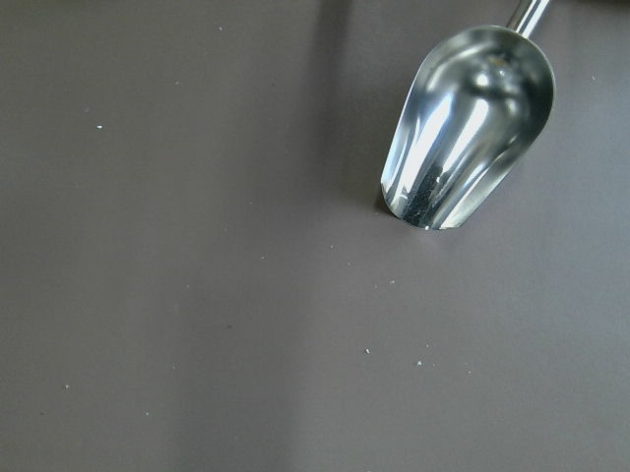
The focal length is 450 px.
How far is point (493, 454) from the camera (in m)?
0.334
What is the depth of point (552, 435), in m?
0.335
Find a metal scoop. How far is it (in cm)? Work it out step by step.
Position in the image: (479, 98)
Endpoints: (391, 209), (527, 40)
Apparent size = √((527 - 391)² + (209 - 40)²) = 217 px
True size ≈ 14.7 cm
Depth = focal length × true size / apparent size = 450 × 14.7 / 217 = 30.5 cm
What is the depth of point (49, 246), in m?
0.357
